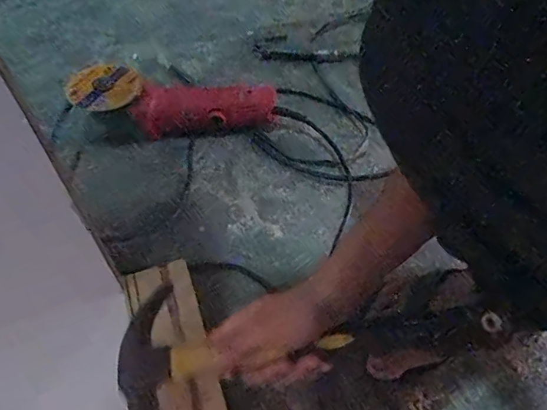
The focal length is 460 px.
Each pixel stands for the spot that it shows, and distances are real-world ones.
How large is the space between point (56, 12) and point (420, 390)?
828 mm

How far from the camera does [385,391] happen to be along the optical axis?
0.470 meters

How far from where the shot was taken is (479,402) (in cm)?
47.1

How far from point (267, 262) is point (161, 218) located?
155mm

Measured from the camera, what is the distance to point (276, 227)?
1.969 ft

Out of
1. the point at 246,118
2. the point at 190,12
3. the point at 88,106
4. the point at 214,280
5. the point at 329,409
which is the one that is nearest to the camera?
the point at 329,409

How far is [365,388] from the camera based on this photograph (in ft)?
1.537

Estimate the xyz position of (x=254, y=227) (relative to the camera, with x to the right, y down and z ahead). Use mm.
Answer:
(-25, 29, 598)

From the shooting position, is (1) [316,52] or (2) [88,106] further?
(1) [316,52]

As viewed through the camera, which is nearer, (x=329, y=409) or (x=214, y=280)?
(x=329, y=409)

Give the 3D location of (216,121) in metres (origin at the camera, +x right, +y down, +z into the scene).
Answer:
(-0.086, -0.125, 0.680)

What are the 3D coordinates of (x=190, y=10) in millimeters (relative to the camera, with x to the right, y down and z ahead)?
(-178, -414, 970)

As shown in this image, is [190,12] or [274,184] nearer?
[274,184]

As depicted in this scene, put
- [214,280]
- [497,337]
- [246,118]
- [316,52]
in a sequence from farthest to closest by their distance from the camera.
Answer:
[316,52] > [246,118] > [214,280] > [497,337]

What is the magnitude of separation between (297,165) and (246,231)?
138 millimetres

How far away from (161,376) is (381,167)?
412 mm

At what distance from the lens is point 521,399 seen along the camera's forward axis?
0.474 metres

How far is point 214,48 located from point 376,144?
1.187 feet

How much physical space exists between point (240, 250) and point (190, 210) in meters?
0.093

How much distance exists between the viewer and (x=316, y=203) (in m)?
0.620

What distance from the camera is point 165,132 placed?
651mm

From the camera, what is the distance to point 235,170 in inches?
25.96

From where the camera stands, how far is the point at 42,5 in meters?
0.786
